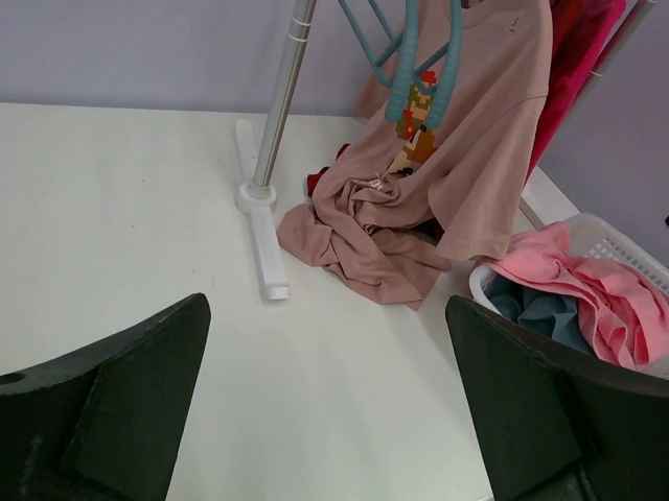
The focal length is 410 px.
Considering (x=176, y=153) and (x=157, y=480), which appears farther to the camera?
(x=176, y=153)

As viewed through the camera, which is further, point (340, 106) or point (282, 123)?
point (340, 106)

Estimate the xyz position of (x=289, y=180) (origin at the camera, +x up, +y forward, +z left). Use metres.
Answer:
(0.123, 0.677, 0.078)

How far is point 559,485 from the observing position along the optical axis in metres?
0.08

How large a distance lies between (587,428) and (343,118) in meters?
0.84

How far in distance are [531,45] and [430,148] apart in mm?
160

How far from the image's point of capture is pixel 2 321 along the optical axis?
0.41 metres

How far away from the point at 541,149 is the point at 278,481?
19.80 inches

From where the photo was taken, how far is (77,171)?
1.861 feet

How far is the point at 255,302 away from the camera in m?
0.51

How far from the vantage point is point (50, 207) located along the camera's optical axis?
517mm

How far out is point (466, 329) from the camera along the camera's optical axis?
0.434 ft

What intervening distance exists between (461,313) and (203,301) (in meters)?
0.09

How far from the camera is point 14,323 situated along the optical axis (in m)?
0.41

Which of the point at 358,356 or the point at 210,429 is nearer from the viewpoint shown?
the point at 210,429

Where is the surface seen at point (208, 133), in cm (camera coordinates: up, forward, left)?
(20.9, 70.0, 22.0)

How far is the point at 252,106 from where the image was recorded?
77.7cm
